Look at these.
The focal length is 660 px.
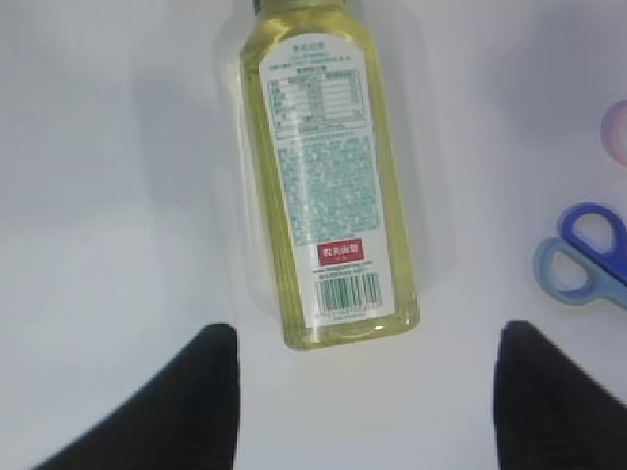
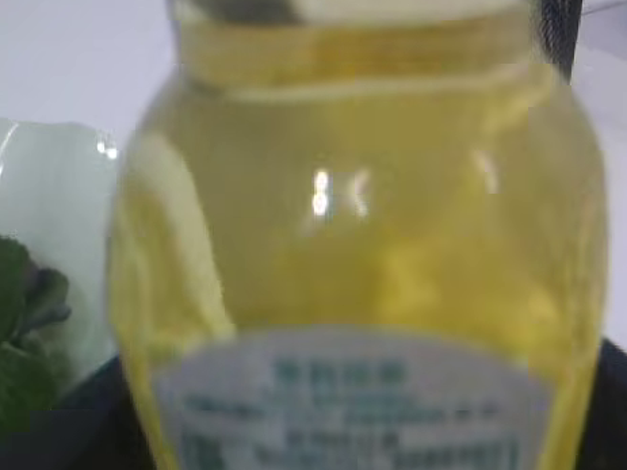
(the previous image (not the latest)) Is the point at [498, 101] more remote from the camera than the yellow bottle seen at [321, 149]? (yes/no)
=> yes
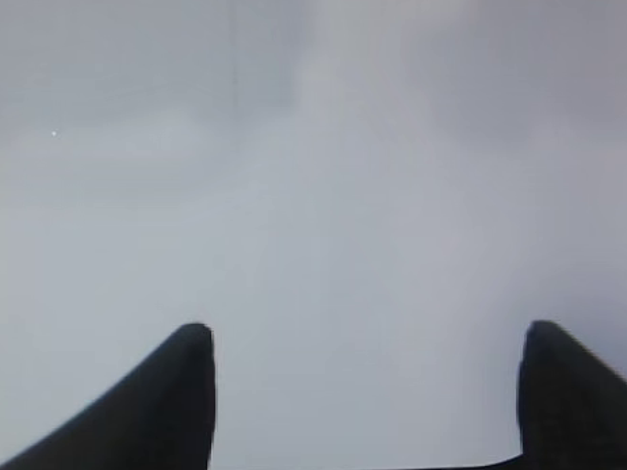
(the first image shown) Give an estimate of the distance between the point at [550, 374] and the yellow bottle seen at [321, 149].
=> Going straight from the point at [550, 374] to the yellow bottle seen at [321, 149] covers 18.0 cm.
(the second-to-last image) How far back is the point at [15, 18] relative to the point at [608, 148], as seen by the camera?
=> Seen from the camera, the point at [15, 18] lies further off than the point at [608, 148] by about 20.0 cm.
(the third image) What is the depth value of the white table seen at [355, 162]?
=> Relative to the camera, the white table seen at [355, 162] sits at a depth of 23.3 cm.
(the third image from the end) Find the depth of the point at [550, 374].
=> From where the picture was taken, the point at [550, 374] is about 9.6 cm away.
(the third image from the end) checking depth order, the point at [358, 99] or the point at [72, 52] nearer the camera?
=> Comparing how far the point at [358, 99] and the point at [72, 52] are from the camera, the nearer is the point at [358, 99].
